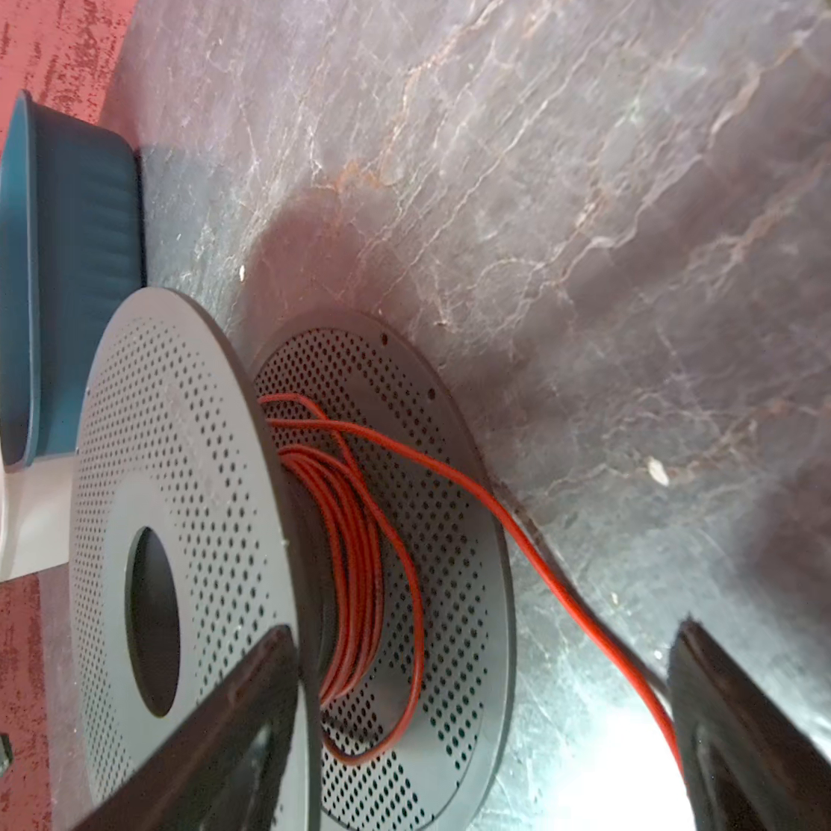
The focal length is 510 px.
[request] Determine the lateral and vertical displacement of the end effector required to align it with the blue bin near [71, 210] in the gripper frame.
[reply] Left by 265 millimeters, up by 26 millimeters
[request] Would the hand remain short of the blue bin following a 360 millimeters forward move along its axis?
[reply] No
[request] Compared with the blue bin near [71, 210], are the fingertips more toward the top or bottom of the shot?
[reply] Bottom
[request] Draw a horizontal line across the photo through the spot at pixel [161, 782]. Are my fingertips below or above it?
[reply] Above
